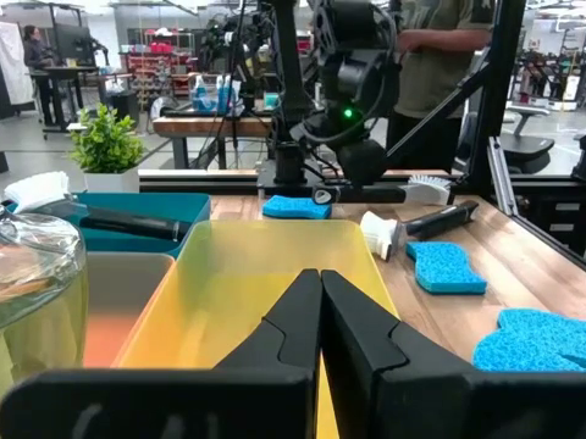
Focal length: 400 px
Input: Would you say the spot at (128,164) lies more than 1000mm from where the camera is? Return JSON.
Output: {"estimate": false}
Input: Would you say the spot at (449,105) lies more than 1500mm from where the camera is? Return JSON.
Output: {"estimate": false}
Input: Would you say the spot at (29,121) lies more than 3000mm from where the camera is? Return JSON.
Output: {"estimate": true}
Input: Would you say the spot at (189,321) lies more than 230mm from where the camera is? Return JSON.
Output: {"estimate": true}
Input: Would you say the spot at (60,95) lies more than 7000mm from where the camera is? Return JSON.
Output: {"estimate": false}
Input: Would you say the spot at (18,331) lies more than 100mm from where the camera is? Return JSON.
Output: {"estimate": true}
